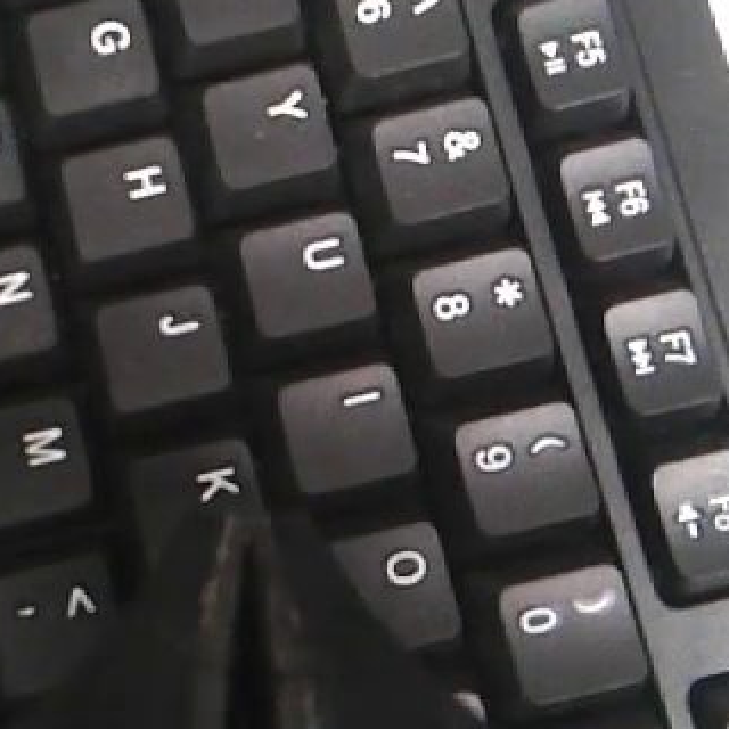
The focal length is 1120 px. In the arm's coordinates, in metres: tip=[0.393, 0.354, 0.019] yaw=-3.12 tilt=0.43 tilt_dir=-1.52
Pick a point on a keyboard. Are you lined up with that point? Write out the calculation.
Keyboard: pixel (142, 176)
Spot straight below the gripper: (245, 638)
Offset right in the picture ≈ -0.014 m
Offset up in the picture ≈ 0.054 m
Picture right, in the arm's axes = (cos(yaw), sin(yaw)) = (cos(-3.12), sin(-3.12)) = (-1.000, -0.022)
Picture up, in the arm's axes = (-sin(yaw), cos(yaw)) = (0.022, -1.000)
Move = offset right × picture right + offset up × picture up = -0.014 × (-1.000, -0.022) + 0.054 × (0.022, -1.000) = (0.015, -0.054) m
Target = tip + move = (0.393, 0.354) + (0.015, -0.054) = (0.408, 0.300) m
Distance to move = √(0.015² + (-0.054)²) = 0.056 m
Lined up (within 0.02 m)? 0.056 ≥ 0.02, so no
